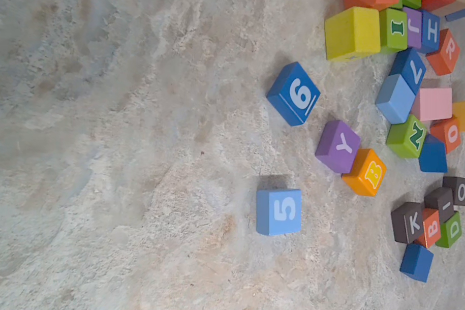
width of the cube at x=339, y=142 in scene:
3.2 centimeters
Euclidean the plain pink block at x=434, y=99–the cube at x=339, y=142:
14.1 centimeters
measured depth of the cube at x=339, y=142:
26.6 centimeters
